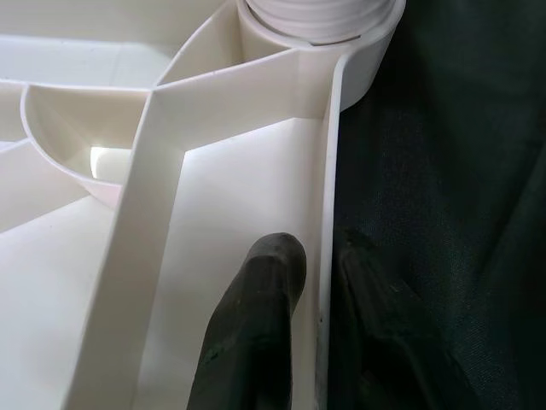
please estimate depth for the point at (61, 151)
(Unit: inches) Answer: ~5.5 in
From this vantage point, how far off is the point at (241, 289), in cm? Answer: ~7.0 cm
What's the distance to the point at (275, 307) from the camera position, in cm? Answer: ~6.5 cm
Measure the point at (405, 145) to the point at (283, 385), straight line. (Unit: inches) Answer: ~4.3 in
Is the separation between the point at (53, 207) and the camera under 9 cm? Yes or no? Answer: No
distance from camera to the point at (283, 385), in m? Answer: ~0.065 m
